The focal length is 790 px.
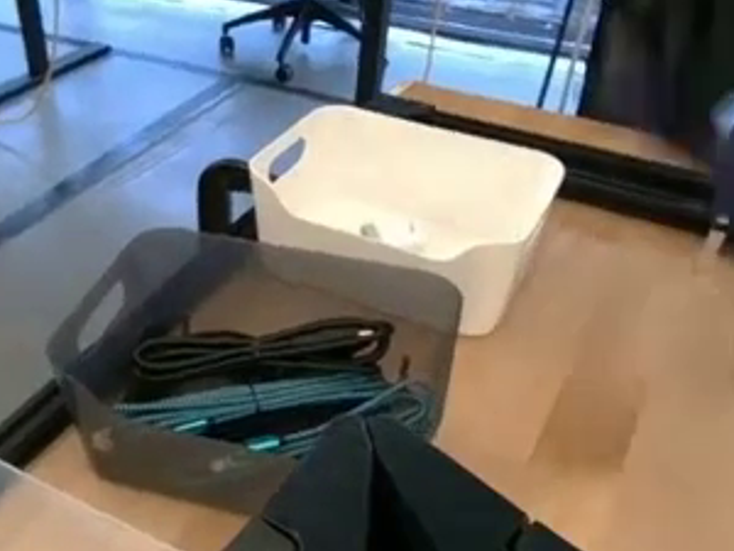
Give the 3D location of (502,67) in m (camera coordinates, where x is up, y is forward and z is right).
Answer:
(0.799, 3.191, 0.509)

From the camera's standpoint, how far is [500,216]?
24.13 inches

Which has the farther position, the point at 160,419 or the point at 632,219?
the point at 632,219

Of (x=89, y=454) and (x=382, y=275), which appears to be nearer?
(x=89, y=454)

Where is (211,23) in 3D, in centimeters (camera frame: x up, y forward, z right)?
(114.9, 361.4, -71.8)

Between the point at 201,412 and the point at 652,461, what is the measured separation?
25.6cm

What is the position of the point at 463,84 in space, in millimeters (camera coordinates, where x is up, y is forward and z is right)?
(701, 3032, 343)

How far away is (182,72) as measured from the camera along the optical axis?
318.0 cm

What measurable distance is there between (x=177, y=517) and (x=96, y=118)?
265.4 centimetres

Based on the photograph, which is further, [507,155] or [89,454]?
[507,155]

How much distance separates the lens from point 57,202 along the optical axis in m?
2.300

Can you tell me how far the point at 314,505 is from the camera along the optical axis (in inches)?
2.99

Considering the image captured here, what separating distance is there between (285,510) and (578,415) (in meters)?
0.443

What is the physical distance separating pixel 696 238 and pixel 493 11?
288.0 centimetres

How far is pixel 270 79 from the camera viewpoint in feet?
10.349

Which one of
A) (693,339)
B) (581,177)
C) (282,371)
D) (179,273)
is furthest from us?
(581,177)

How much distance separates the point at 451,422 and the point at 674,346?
0.580ft

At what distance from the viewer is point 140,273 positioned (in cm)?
46.7

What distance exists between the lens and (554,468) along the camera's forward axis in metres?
0.454

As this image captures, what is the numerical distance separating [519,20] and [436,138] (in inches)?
115.63

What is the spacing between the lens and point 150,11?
374.0 centimetres

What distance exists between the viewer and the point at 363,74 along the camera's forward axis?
2.336 m

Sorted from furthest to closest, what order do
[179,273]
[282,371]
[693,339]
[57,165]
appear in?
[57,165] > [693,339] > [179,273] > [282,371]
